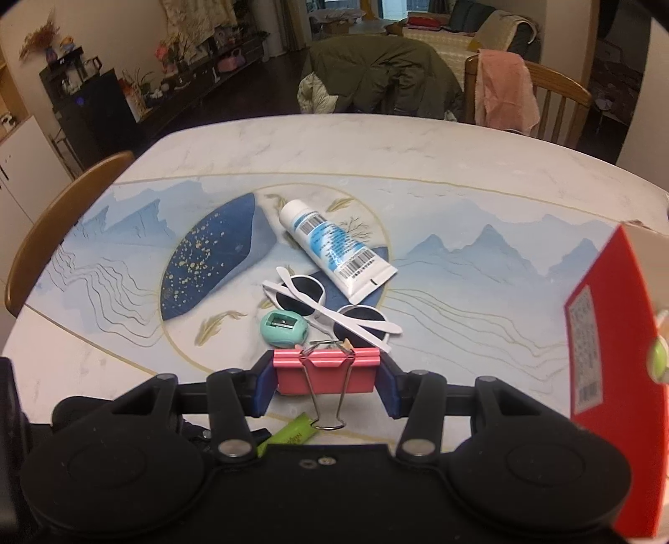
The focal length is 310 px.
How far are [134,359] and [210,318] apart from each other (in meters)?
0.097

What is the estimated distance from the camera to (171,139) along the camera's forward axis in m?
0.568

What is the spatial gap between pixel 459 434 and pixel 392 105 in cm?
119.0

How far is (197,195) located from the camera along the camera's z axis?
41.1cm

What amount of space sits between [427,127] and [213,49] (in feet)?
12.375

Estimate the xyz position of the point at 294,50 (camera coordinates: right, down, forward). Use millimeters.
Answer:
(-494, -3496, 3634)

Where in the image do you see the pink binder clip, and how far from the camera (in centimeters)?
[327, 373], 13.7 centimeters

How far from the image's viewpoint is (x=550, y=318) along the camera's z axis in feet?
0.770

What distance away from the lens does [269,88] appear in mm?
2798

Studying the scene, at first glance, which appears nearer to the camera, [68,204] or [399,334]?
[399,334]

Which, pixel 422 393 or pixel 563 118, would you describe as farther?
pixel 563 118

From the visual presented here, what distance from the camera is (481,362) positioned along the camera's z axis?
0.226 meters

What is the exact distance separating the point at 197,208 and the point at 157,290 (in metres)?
0.135

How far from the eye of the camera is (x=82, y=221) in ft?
1.473

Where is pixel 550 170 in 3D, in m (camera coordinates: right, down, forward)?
(0.332, -0.175, 0.356)

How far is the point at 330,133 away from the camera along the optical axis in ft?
1.500

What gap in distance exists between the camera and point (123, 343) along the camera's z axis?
11.07 inches

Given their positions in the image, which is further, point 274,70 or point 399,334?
point 274,70
